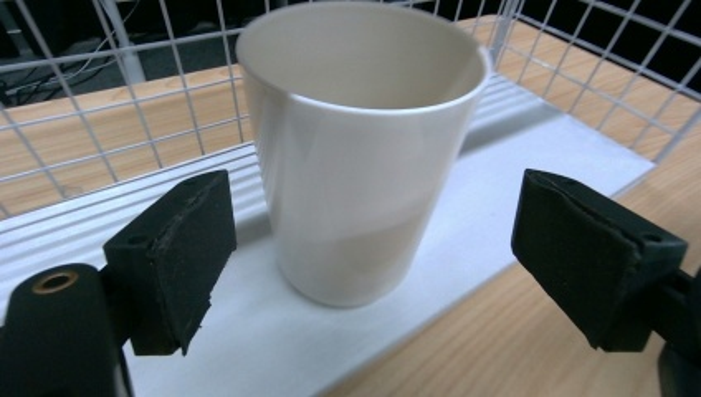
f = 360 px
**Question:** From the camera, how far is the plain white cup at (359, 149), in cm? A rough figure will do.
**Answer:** The camera is 9 cm from the plain white cup at (359, 149).

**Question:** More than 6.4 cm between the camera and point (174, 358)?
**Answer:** yes

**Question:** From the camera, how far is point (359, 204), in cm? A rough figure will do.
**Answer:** Roughly 10 cm.

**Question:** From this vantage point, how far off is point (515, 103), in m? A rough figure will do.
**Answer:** Maybe 0.29 m.

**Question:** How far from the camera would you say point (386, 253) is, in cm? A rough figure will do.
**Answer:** I'd estimate 13 cm.

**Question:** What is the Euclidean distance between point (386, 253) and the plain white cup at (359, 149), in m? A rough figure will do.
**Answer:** It's about 0.05 m.

